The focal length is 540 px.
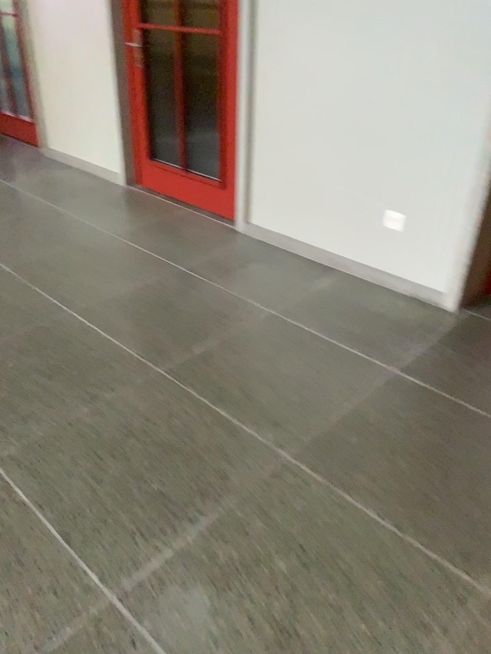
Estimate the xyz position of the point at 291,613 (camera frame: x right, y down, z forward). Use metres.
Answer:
(0.12, 0.73, 1.34)

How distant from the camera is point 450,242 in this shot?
2.56m

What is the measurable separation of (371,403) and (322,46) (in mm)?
1780

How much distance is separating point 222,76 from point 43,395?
224 cm

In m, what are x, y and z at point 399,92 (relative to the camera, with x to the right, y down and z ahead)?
(0.71, -1.04, 2.48)

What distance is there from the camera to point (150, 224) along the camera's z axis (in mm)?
3584

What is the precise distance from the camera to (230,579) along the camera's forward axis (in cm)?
141

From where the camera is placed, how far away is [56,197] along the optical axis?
4.03 metres

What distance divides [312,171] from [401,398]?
57.6 inches

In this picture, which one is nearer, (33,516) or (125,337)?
(33,516)

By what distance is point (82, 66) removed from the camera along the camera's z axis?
4176 mm

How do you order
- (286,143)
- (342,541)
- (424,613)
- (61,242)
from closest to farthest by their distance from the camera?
(424,613)
(342,541)
(286,143)
(61,242)

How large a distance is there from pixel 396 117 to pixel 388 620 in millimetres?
2105

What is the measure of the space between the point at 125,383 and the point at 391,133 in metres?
1.69

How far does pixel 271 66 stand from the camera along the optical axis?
2.93 m

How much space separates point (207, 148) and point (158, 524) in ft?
10.7

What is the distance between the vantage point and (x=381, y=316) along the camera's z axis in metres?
2.61

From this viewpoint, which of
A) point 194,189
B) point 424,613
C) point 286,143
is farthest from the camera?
point 194,189

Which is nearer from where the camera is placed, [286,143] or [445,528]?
[445,528]

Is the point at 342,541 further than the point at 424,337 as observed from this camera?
No

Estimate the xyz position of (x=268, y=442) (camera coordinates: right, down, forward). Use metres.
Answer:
(0.08, 0.42, 1.86)

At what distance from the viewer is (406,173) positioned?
260 cm

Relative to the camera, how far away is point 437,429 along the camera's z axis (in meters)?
1.94
